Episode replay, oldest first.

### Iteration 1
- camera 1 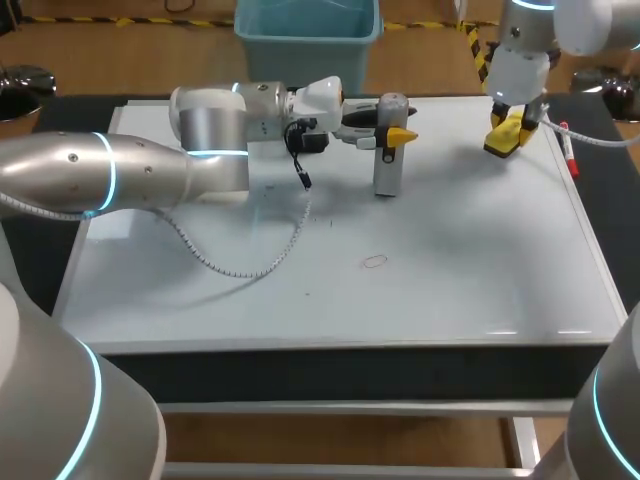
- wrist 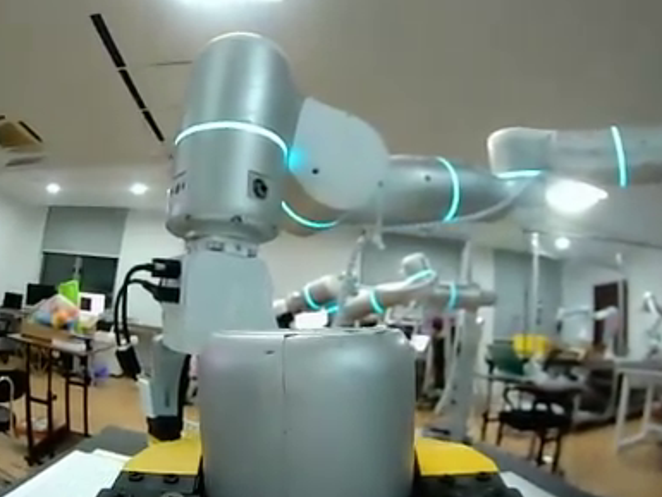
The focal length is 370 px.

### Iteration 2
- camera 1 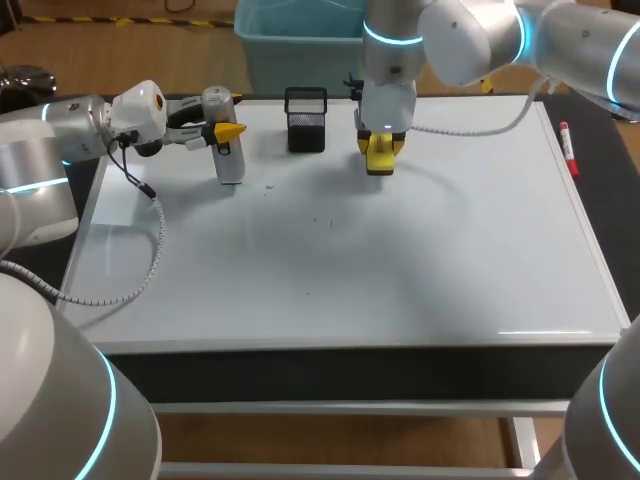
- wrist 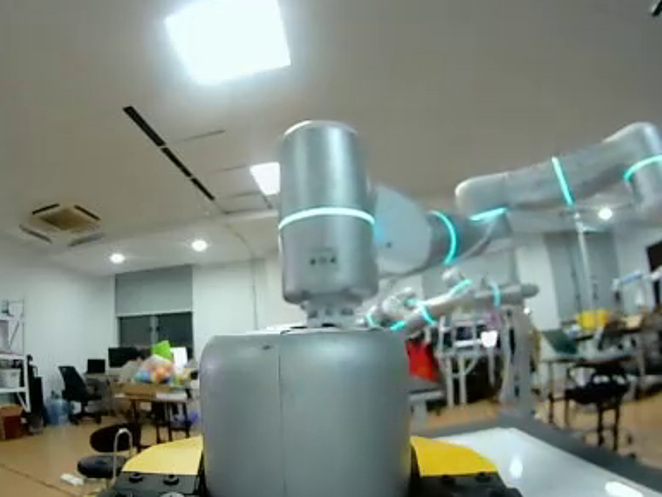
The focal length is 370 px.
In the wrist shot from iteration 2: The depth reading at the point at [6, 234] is 3.4 m.
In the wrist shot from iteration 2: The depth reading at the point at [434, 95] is 2.5 m.
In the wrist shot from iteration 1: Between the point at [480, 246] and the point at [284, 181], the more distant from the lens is the point at [480, 246].
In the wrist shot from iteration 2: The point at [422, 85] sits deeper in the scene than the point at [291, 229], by 2.0 m.
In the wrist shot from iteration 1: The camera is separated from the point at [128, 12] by 1.6 m.
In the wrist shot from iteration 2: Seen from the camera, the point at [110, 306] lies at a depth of 5.2 m.
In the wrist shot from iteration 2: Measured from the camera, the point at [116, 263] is 4.9 m away.
